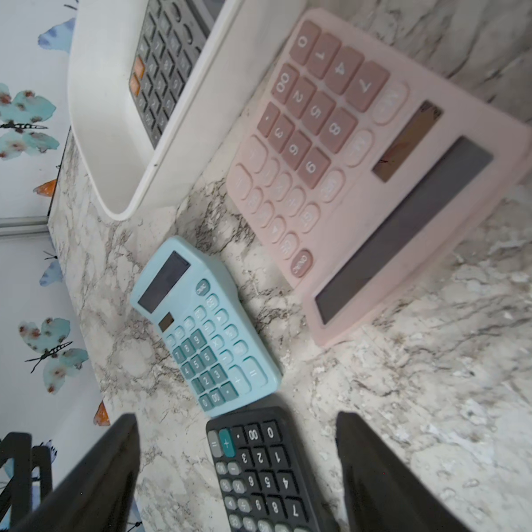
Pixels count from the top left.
Turn this picture upside down. Is the light blue calculator seen at (x=185, y=289) then on the left or right of the pink calculator seen at (x=377, y=161)?
A: left
B: right
=> B
If a robot wrongly reported which side of the black calculator seen at (x=268, y=486) the pink calculator seen at (x=377, y=161) is on, what did it report, right or left?
A: right
B: left
=> B
Which side of the photo is the light blue calculator seen at (x=185, y=289) on, left or right?
A: left
B: right
=> A
Suppose the black calculator seen at (x=268, y=486) and the pink calculator seen at (x=377, y=161) were aligned directly in front of the lens, one behind the other. Which would be hidden, the black calculator seen at (x=268, y=486) or the pink calculator seen at (x=377, y=161)?
A: the black calculator
B: the pink calculator
=> A
